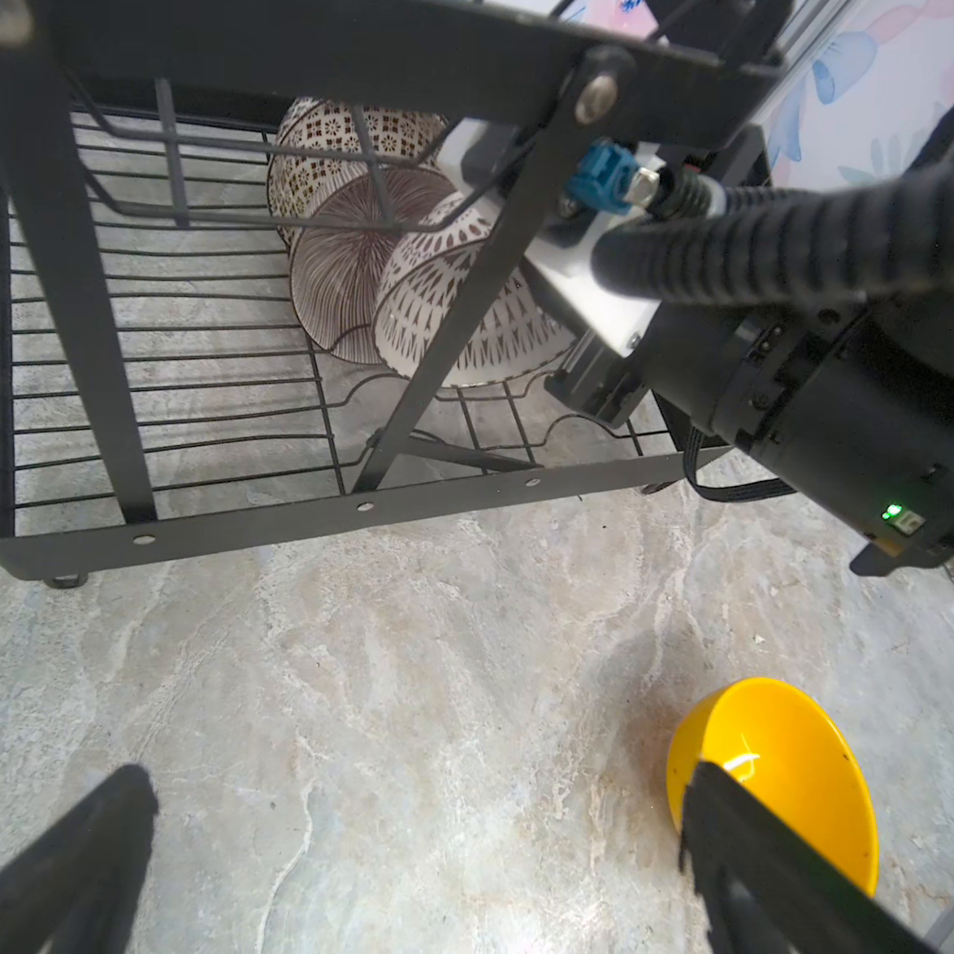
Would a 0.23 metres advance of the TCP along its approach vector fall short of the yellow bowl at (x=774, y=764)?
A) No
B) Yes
A) No
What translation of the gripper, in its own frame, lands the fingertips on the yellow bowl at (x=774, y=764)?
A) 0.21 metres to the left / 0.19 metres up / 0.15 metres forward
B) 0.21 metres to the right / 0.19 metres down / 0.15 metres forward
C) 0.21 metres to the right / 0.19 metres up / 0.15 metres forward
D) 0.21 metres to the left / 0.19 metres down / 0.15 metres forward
B) 0.21 metres to the right / 0.19 metres down / 0.15 metres forward
